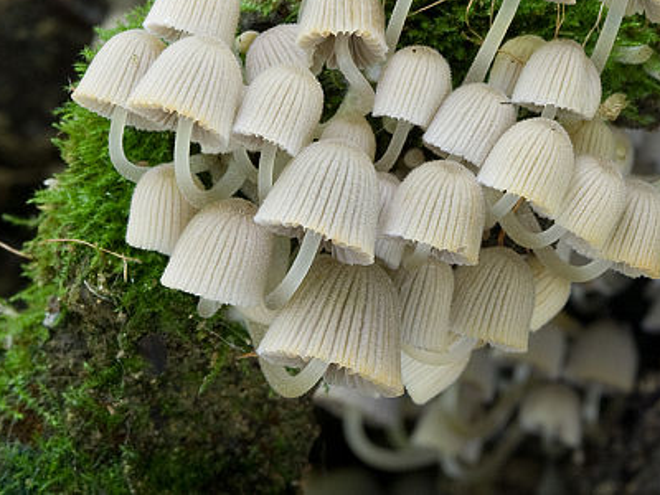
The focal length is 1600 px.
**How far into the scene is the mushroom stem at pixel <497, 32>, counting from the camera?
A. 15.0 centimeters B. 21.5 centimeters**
A

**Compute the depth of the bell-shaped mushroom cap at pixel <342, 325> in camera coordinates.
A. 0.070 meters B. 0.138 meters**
B

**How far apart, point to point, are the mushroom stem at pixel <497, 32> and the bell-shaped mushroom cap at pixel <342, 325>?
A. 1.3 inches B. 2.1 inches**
A

